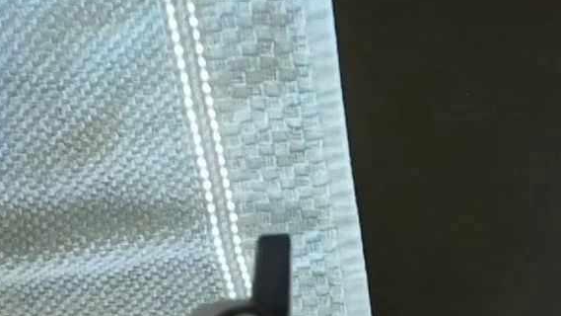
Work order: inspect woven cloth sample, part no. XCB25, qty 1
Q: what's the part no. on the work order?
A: XCB25
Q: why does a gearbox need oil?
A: Oil cuts friction and wear between the gear teeth and helps carry heat away.
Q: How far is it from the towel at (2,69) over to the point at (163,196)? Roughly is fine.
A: 8 cm
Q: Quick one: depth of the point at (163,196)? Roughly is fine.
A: 33 cm
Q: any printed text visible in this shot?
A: No, none visible
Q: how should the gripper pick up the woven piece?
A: Pinch it gently near the edge and lift slowly so the weave doesn't snag.
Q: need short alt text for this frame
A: Pale woven fabric beside a dark surface
